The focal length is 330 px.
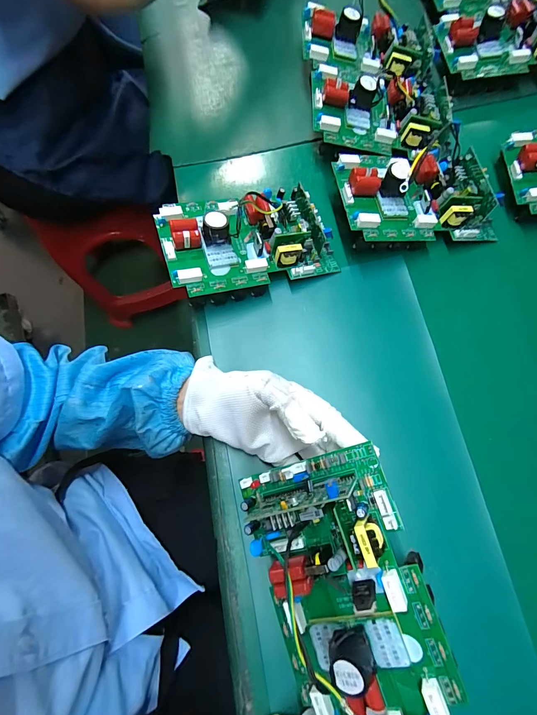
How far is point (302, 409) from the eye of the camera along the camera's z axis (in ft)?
0.84

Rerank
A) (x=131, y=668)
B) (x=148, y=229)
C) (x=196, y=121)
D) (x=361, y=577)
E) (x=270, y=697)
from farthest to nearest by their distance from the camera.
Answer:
(x=148, y=229), (x=196, y=121), (x=131, y=668), (x=270, y=697), (x=361, y=577)

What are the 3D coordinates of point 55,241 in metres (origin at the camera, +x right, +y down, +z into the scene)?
(-0.501, -0.276, 0.820)

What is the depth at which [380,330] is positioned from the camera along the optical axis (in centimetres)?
36.0

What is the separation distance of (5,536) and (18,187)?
0.70 metres

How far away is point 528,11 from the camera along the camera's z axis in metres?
0.41

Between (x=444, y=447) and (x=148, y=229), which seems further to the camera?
(x=148, y=229)

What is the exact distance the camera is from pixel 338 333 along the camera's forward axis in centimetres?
36.7

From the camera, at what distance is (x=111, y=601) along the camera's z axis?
33.3 cm

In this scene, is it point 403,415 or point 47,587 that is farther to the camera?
point 403,415

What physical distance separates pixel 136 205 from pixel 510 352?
0.72 m

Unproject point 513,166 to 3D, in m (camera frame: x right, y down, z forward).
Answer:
(0.275, -0.214, 0.354)

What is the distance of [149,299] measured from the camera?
1051 mm

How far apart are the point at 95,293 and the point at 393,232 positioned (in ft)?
3.01

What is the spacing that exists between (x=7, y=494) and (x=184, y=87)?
21.52 inches

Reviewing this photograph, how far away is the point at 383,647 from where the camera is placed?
0.710ft

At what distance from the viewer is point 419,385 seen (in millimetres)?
339

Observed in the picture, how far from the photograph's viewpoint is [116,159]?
0.61 meters

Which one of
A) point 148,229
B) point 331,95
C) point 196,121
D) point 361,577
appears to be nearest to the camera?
point 361,577

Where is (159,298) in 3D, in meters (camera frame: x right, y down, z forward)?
(-0.335, -0.184, 1.056)

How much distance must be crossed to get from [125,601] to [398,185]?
1.613 ft

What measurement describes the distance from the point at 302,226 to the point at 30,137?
507 millimetres

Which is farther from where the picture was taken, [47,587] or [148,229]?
[148,229]
